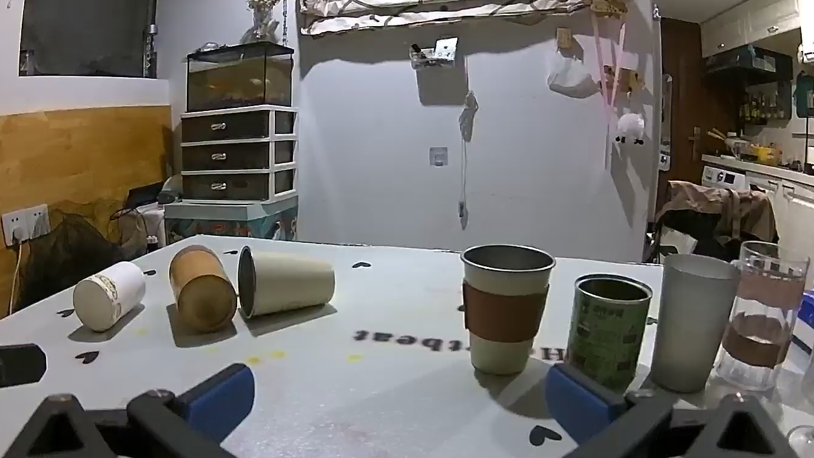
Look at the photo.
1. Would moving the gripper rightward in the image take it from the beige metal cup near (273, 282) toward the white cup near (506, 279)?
Yes.
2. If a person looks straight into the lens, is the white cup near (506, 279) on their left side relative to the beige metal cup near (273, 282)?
Yes.
